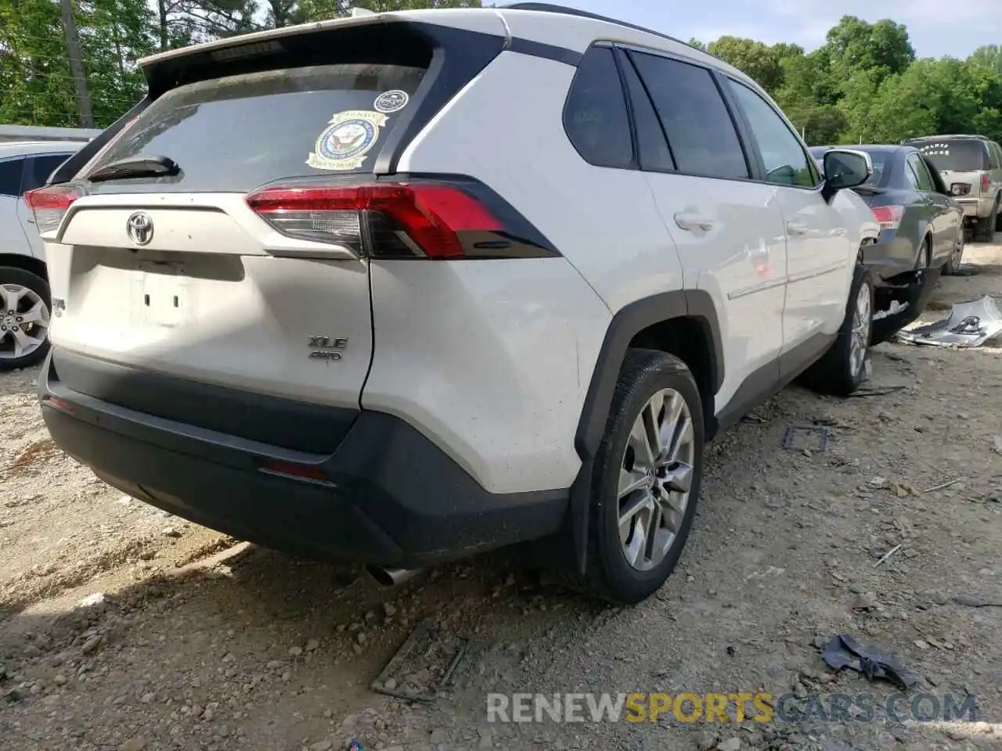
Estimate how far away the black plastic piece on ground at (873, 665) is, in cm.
236.9
